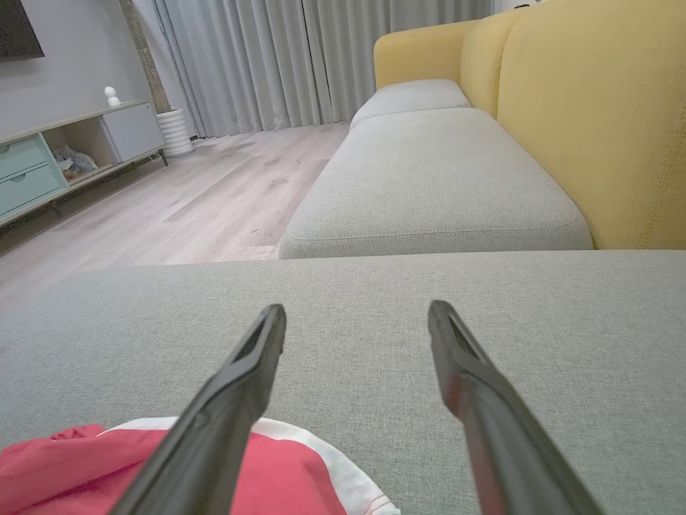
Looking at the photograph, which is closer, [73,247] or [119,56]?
[73,247]

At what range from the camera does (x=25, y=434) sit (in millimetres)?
291

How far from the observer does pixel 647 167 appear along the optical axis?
0.488 metres

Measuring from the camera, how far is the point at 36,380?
1.146 feet

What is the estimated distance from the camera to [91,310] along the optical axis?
0.457 metres

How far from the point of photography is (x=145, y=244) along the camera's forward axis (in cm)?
164.6

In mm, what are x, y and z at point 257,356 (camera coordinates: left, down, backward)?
(21, 24, -85)

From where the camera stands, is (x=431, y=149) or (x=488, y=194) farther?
(x=431, y=149)

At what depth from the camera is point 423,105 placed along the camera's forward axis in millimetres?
1699

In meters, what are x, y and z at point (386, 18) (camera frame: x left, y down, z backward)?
(-0.390, -2.105, -3.246)

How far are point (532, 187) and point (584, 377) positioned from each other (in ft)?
1.633

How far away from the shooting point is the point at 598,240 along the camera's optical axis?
59.5cm

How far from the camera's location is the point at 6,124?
2.141 meters

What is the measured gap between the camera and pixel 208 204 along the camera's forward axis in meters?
2.015

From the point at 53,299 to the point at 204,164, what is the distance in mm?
2566

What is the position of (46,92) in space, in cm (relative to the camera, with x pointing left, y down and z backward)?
(196.3, -109.0, -238.3)

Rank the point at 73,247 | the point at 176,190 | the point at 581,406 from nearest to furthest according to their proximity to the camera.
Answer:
1. the point at 581,406
2. the point at 73,247
3. the point at 176,190

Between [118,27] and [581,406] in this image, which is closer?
[581,406]

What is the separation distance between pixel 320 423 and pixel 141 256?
1547 mm

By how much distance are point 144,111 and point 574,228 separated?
10.219 feet

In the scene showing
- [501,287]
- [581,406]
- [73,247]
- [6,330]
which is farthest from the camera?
[73,247]

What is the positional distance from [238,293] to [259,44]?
376.6 cm

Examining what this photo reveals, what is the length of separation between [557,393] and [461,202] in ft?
1.460
